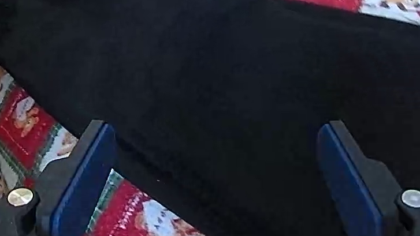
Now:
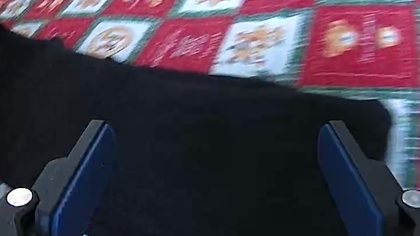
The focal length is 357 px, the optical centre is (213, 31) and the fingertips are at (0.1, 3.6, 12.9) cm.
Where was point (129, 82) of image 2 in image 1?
[256, 14]
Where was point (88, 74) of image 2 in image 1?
[199, 1]
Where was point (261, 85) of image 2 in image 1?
out of view
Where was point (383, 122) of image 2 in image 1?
out of view
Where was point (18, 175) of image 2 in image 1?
[87, 119]
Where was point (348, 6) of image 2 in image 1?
out of view
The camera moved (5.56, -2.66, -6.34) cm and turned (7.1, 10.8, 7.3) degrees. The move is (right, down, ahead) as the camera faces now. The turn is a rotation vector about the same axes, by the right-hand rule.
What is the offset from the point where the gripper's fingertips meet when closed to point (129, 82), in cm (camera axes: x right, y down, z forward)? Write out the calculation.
In image 1: (256, 14)
Lens distortion: small
Corrected for the turn = (256, 14) rotated by (-7.1, -10.8, -7.3) degrees = (189, 57)
Disparity in x = 189 - 129 = 60 px
Pixels from centre = 189 - 213 = -24 px
Depth = (focal length × move right - pixels from centre × move ahead) / disparity = (357 × 5.56 - (-24) × (-6.34)) / 60 = (1984.92 - 152.16) / 60 = 1832.76 / 60 = 30.5 cm
Right of the camera ≈ -7.4 cm
Down from the camera ≈ 4.5 cm
Offset = (right, down, depth) - fingertips = (-7.4, 4.5, 30.5) - (0.1, 3.6, 12.9) = (-7.5, 0.9, 17.6) cm
Between the fingers? no
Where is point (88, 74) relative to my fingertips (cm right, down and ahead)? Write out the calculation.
In image 1: (199, 1)
Lens distortion: too large to triangulate
Estimated depth ≈ 32.6 cm
Right of the camera ≈ -12.0 cm
Down from the camera ≈ 4.1 cm
Offset = (right, down, depth) - fingertips = (-12.0, 4.1, 32.6) - (0.1, 3.6, 12.9) = (-12.1, 0.5, 19.7) cm
Between the fingers? no
